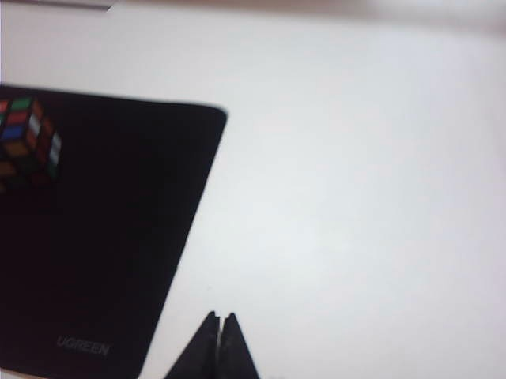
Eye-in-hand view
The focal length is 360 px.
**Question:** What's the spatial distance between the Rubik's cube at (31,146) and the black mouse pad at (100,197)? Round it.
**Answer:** about 7cm

